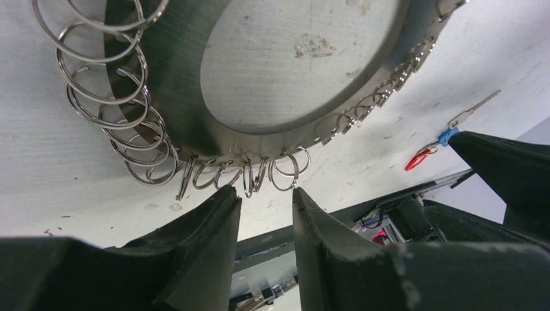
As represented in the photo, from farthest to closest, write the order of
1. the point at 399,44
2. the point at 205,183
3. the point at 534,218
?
the point at 534,218
the point at 205,183
the point at 399,44

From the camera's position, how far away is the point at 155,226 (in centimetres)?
18.2

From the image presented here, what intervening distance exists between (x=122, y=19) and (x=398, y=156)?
0.285 meters

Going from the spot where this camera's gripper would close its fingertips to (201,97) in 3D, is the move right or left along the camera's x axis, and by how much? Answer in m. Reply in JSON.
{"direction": "left", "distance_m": 0.022}

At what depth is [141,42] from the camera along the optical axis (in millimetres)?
77

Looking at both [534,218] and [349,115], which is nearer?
[349,115]

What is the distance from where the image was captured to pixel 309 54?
115mm

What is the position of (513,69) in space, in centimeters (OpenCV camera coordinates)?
(20.4, -7.6, 23.6)

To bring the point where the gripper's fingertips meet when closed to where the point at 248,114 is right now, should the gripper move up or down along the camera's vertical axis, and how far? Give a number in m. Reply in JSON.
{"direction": "up", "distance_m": 0.038}

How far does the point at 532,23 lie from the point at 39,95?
10.55 inches

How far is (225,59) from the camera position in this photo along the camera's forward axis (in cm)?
9.9

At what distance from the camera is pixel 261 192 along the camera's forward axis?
0.701 ft

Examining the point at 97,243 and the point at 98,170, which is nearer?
the point at 98,170

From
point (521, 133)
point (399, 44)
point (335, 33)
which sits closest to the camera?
point (335, 33)

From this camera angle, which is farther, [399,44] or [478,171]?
[478,171]

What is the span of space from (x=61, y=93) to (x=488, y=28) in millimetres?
212

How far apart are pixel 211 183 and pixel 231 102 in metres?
0.058

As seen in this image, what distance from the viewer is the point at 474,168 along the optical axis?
20.1 cm

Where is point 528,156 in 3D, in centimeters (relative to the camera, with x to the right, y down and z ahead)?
(15.7, -0.2, 17.1)

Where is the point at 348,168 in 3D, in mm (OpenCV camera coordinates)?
(69, 8, 257)

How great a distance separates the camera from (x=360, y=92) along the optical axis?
15.5 centimetres

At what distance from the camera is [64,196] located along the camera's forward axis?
121 millimetres

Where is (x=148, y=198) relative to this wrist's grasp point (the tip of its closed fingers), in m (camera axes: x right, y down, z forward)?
(-0.063, 0.005, 0.002)

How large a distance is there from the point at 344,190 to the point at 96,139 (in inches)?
10.19

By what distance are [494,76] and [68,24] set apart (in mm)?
286

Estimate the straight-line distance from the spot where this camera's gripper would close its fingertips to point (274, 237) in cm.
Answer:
21.4

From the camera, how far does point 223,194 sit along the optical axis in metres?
0.125
